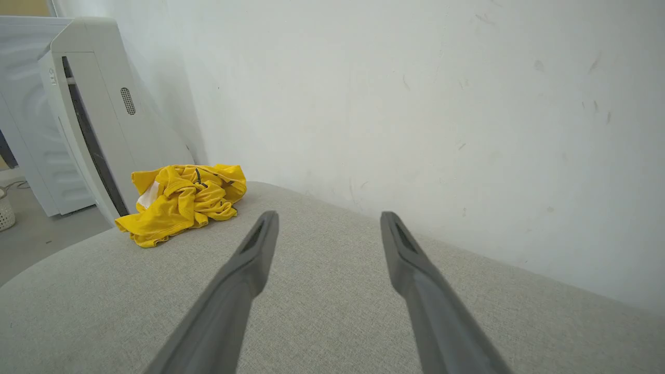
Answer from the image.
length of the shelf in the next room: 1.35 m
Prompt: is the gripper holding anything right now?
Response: no, its fingers are open with nothing between them.

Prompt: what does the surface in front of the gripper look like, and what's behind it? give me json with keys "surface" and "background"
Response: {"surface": "grey, fabric-like", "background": "plain white wall with some scuff marks"}

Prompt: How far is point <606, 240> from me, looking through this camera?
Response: roughly 376 mm

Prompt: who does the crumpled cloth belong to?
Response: i can't tell who owns it from a photo.

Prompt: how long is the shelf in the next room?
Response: the shelf in the next room is 1.35 m long.

